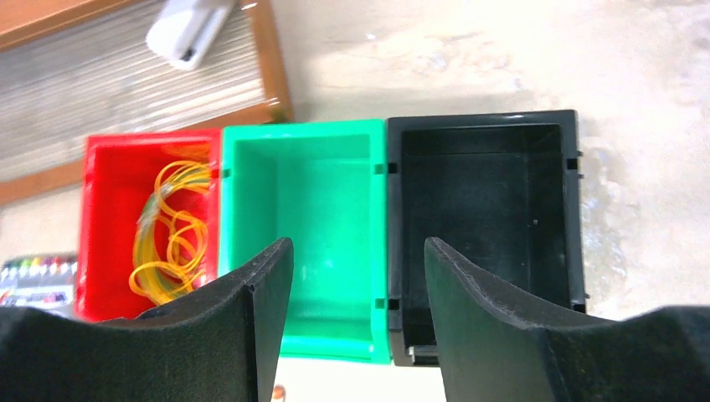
> If the end effector travels 6 cm straight along where it's pointed, does it stop short of the green bin near [301, 192]? Return JSON.
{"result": true}
> To grab the green bin near [301, 192], do I steer left or right? Return JSON.
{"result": "left"}
